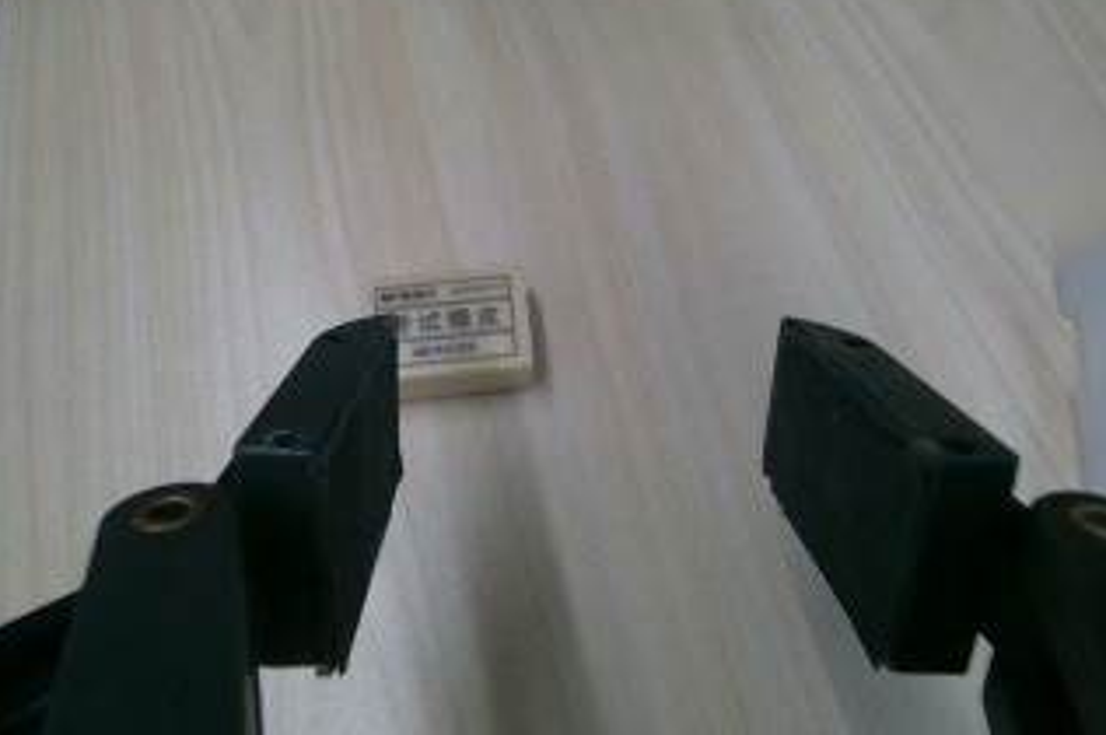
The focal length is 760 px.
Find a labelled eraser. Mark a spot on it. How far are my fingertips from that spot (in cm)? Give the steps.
Where the fingertips would meet: pixel (569, 373), depth ~ 11.2 cm
Labelled eraser: pixel (463, 313), depth ~ 15.0 cm
Ahead = object depth - fingertip depth = 15.0 - 11.2 = 3.8 cm
Right of the fingertips ~ -1.8 cm
Down from the fingertips ~ -0.9 cm
Straight-line distance = sqrt(ahead**2 + right**2 + down**2) = sqrt(3.8**2 + (-1.8)**2 + (-0.9)**2) = 4.3 cm
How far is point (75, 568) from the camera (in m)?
0.14
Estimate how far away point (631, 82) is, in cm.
18.7
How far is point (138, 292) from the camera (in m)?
0.17
